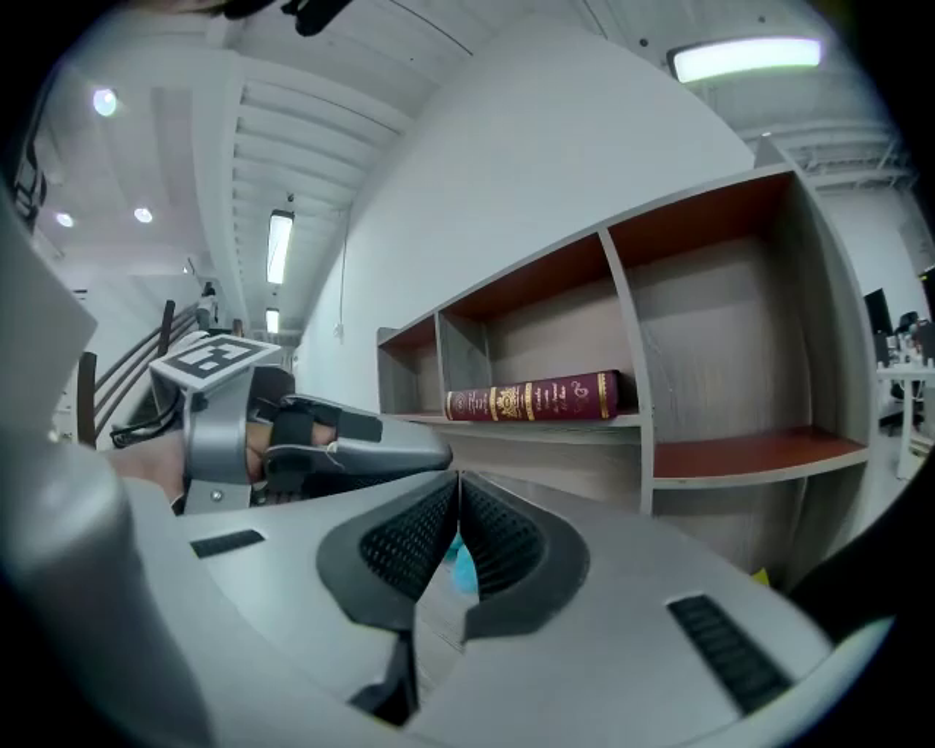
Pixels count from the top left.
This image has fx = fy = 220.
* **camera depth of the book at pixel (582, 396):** 8 inches
